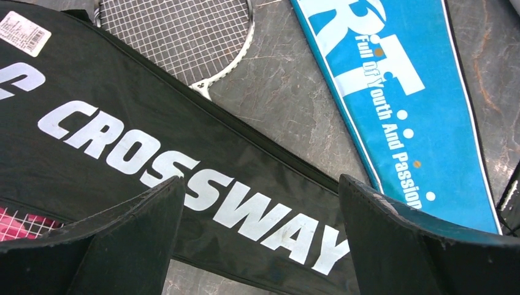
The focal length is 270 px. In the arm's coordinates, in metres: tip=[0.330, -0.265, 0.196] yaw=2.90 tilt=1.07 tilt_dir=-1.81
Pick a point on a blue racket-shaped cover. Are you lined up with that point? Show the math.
Blue racket-shaped cover: pixel (381, 42)
Going straight down, the gripper lands at: (262, 190)
Offset right in the picture ≈ 0.154 m
Offset up in the picture ≈ 0.188 m
Picture right, in the arm's axes = (cos(yaw), sin(yaw)) = (cos(2.90), sin(2.90)) = (-0.971, 0.239)
Picture up, in the arm's axes = (-sin(yaw), cos(yaw)) = (-0.239, -0.971)
Move = offset right * picture right + offset up * picture up = 0.154 * (-0.971, 0.239) + 0.188 * (-0.239, -0.971) = (-0.194, -0.146) m
New position = tip + move = (0.330, -0.265) + (-0.194, -0.146) = (0.136, -0.411) m
Length of the move = sqrt((-0.194)^2 + (-0.146)^2) = 0.243 m
Lined up (within 0.02 m)? 0.243 >= 0.02, so no
